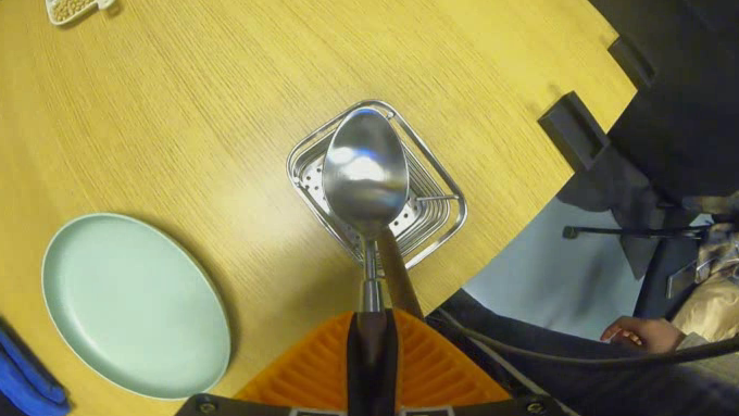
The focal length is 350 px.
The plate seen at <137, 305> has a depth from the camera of 0.238 metres.
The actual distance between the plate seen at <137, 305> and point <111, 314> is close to 0.036 metres.
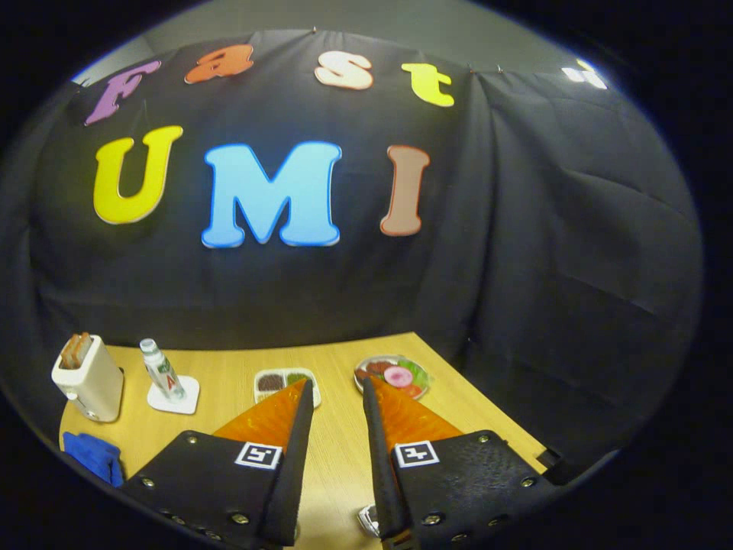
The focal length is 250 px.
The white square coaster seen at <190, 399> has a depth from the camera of 0.374 metres.
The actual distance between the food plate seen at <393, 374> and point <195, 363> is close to 0.548 metres.
